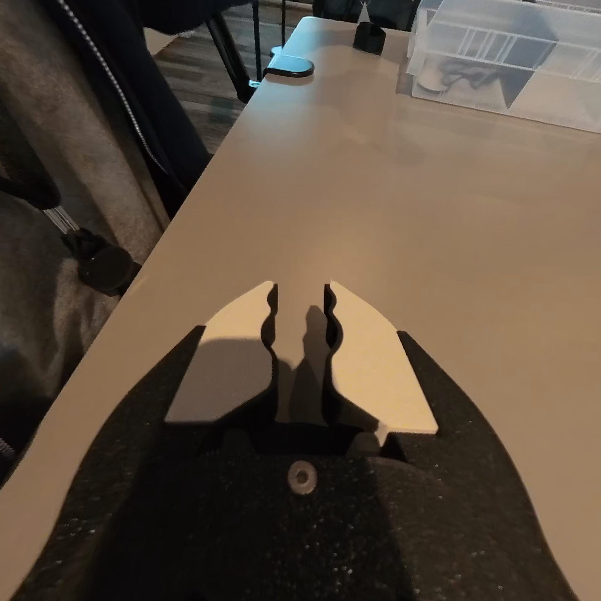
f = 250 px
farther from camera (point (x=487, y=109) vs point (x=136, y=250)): Point (x=487, y=109).
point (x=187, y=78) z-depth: 200.9 centimeters.
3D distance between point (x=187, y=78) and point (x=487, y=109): 251.4 centimeters.
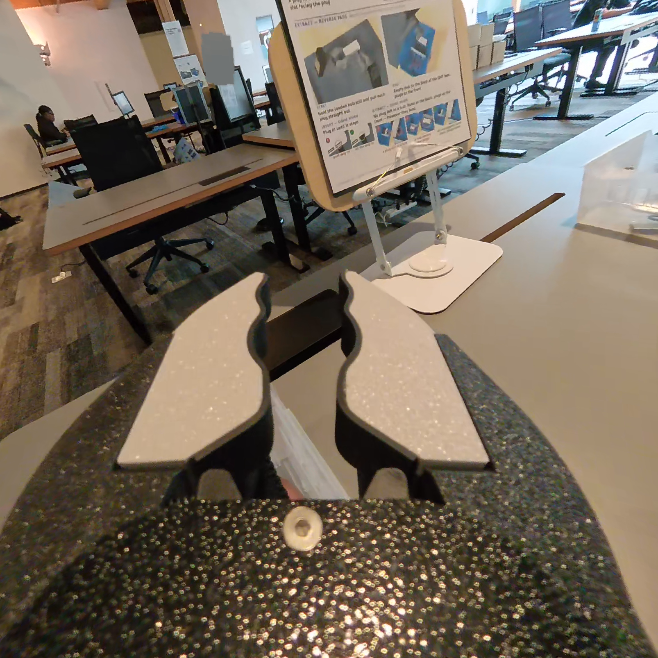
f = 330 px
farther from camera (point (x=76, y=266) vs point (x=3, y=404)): Point (x=76, y=266).
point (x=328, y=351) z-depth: 46.7 centimeters.
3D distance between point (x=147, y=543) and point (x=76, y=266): 358.6 centimeters.
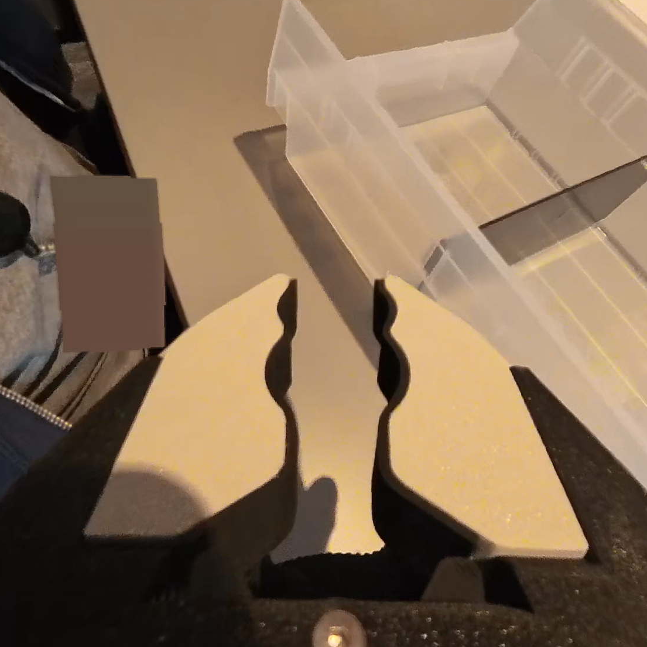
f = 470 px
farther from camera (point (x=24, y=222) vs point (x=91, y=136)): Point (x=91, y=136).
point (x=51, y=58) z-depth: 31.2 centimeters.
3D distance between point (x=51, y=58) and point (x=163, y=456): 34.4 centimeters.
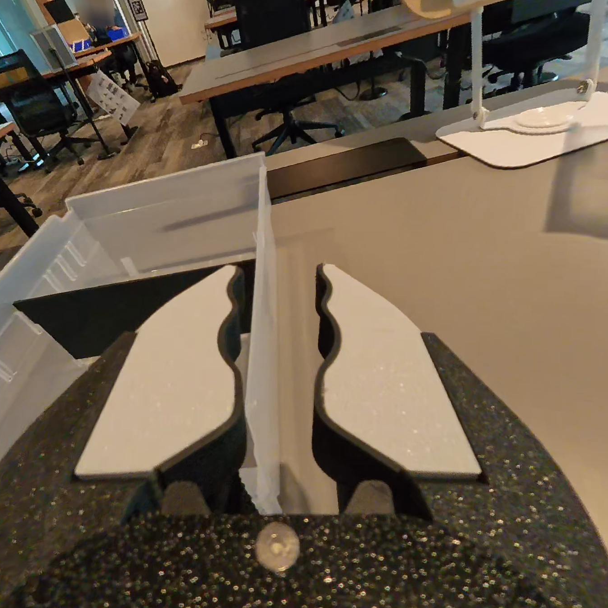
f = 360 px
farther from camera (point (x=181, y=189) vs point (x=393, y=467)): Point (x=181, y=189).
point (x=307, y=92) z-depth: 158.0 centimeters.
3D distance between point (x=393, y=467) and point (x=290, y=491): 17.6 centimeters.
